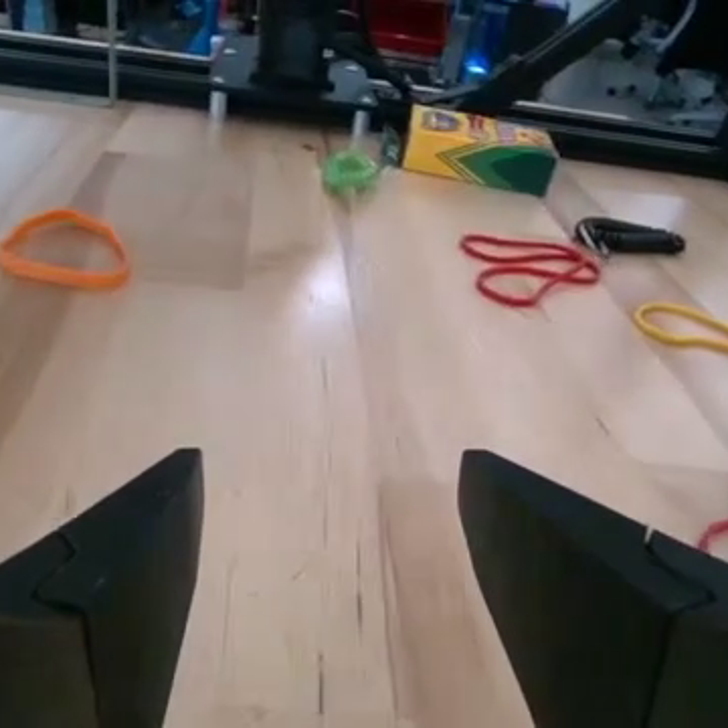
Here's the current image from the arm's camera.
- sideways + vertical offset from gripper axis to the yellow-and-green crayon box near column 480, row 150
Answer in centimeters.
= right 12.1, up 4.4
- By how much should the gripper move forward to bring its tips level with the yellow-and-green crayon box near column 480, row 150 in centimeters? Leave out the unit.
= 35.1
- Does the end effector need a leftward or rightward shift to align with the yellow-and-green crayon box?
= right
